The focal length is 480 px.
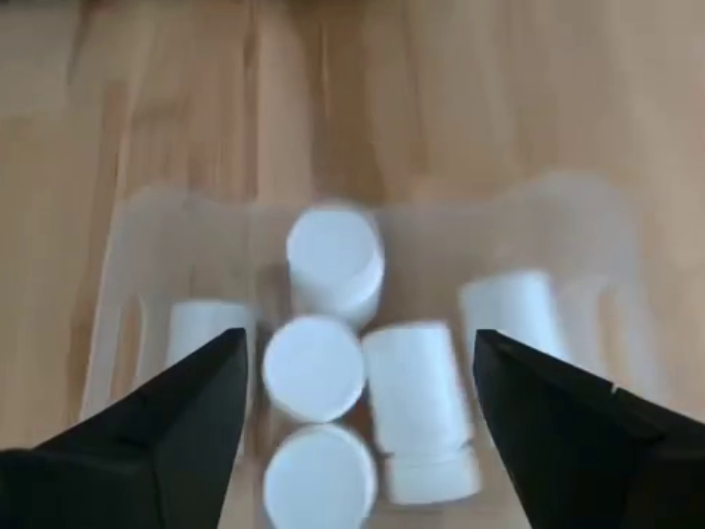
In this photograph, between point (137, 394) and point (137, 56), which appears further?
point (137, 56)

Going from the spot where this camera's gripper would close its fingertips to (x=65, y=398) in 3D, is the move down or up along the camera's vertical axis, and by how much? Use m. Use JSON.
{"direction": "down", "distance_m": 0.051}

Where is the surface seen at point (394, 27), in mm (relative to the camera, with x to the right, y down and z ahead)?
(27, -153, 309)

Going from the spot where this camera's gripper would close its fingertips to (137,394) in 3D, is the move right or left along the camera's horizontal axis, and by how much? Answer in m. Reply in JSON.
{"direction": "left", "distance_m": 0.037}

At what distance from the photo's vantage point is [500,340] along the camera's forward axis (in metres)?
0.10

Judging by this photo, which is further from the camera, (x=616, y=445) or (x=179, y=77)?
(x=179, y=77)

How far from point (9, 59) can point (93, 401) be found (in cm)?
25.0

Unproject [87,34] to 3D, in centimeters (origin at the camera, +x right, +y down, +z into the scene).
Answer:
(-18.5, -16.0, 31.8)

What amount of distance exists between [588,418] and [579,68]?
28.3 cm

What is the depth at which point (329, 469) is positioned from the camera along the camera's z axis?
158mm

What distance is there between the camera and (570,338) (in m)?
0.24

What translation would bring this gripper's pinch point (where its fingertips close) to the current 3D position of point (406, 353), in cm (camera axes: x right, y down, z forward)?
(1.8, 1.8, 8.9)

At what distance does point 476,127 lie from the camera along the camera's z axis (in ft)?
0.93

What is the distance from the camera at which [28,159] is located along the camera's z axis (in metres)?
0.29

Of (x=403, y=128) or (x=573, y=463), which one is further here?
(x=403, y=128)

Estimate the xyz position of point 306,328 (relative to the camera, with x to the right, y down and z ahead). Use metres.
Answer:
(-0.017, 0.023, 0.170)

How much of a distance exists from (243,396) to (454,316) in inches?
6.55

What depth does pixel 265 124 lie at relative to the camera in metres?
0.29

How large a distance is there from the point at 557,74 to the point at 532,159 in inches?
2.43

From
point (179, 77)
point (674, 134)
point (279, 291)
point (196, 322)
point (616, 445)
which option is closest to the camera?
point (616, 445)

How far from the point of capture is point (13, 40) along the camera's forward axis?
0.32m

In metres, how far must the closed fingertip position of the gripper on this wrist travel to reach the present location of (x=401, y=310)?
0.14

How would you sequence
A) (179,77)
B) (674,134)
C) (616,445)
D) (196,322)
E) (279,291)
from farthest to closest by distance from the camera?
(179,77) > (674,134) > (279,291) > (196,322) > (616,445)

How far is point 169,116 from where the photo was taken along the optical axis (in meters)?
0.29

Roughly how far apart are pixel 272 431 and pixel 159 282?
102 mm

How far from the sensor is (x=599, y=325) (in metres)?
0.24

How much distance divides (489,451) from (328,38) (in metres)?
0.26
